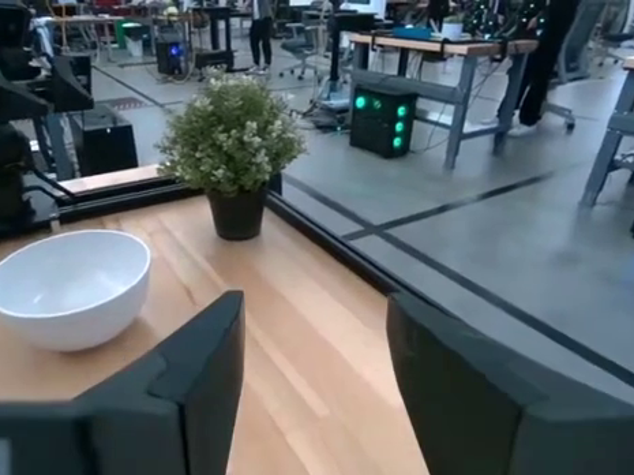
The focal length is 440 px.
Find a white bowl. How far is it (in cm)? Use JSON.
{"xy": [66, 288], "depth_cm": 48.6}
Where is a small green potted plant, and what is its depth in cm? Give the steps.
Location: (232, 142)
Edge pixels: (203, 188), (282, 101)
Apparent size = √((282 - 203)² + (188 - 101)²) = 118 px
True size ≈ 15.2 cm
Distance = focal length × true size / apparent size = 440 × 15.2 / 118 = 56.7 cm
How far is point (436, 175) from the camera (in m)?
3.15
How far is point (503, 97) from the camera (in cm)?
343.6
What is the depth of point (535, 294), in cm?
191.9
